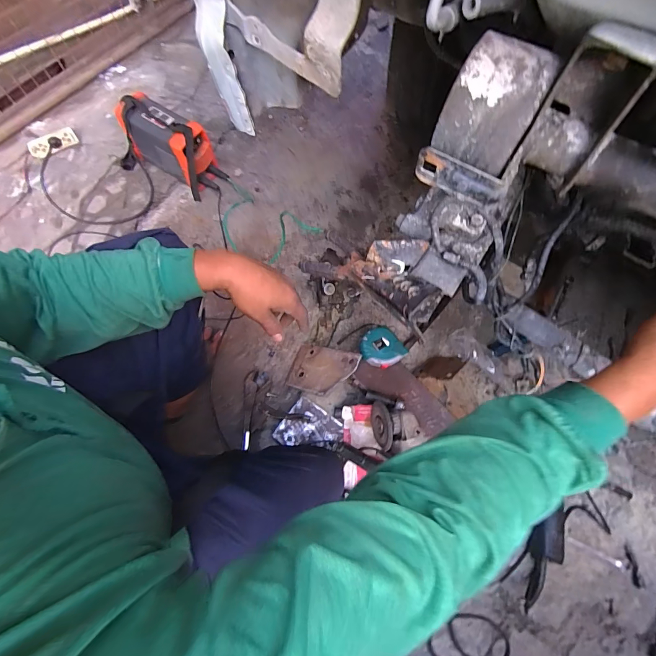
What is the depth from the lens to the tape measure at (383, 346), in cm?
80.6
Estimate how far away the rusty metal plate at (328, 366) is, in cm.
83.2
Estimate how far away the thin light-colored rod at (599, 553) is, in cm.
75.5
